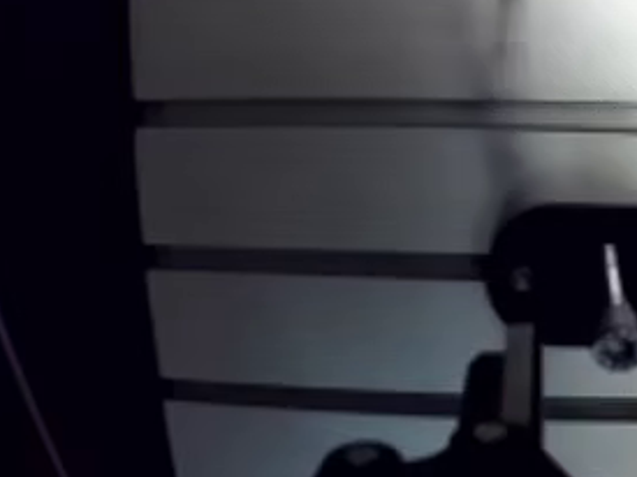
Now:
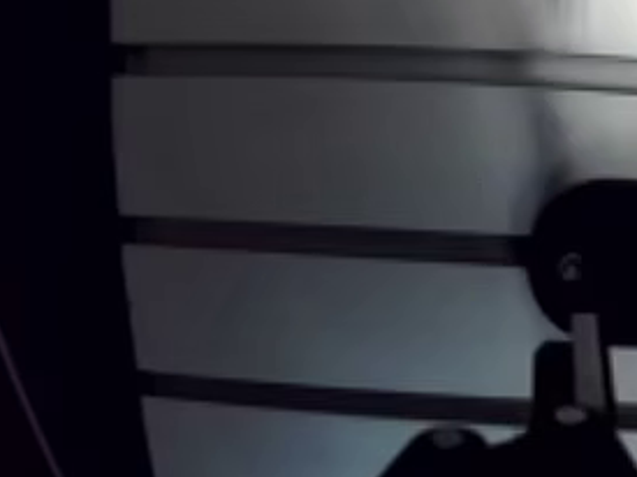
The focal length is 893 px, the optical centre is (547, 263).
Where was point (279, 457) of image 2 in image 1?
[284, 451]
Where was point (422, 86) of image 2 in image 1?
[395, 131]
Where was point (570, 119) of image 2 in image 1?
[522, 154]
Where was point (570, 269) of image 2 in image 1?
[521, 281]
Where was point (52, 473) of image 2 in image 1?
[87, 469]
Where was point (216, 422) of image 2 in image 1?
[230, 422]
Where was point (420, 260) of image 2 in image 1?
[399, 278]
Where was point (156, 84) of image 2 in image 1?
[172, 134]
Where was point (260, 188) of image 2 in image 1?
[263, 220]
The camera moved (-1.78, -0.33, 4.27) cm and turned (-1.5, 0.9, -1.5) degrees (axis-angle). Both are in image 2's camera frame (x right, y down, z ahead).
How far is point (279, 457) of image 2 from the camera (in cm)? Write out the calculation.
Same point in image 1: (284, 451)
Lens distortion: too large to triangulate
Depth ≈ 26.4 cm
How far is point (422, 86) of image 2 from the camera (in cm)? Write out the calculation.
Same point in image 1: (395, 131)
Lens distortion: small
With the camera's turn undone = (395, 131) rotated by (1.5, -0.9, 1.5) degrees = (384, 102)
Parallax in x = 384 − 422 = -38 px
Pixels from centre = 384 − 547 = -163 px
Depth = (focal length × move right − pixels from centre × move ahead) ÷ parallax = (893 × (-1.78) − (-163) × 4.27) ÷ (-38) = (-1589.54 − (-696.01)) ÷ (-38) = -893.53 ÷ (-38) = 23.5 cm
